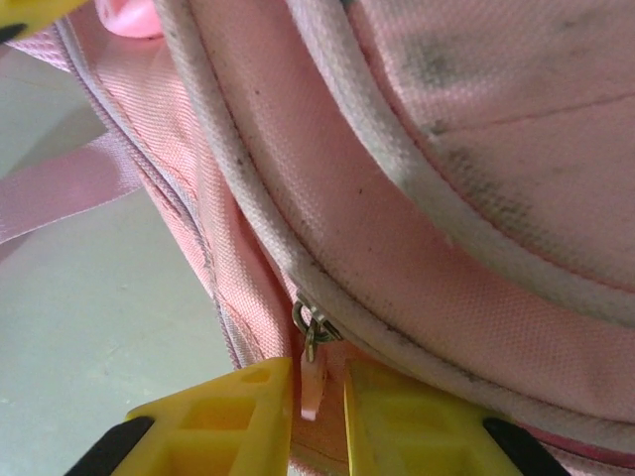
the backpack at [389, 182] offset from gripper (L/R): 12mm to the right.
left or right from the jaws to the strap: Left.
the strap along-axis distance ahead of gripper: 79mm.
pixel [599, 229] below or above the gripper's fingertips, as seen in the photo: Above.
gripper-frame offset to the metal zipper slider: 1mm to the left, 19mm up, 6mm back.
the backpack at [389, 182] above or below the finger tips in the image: Above.
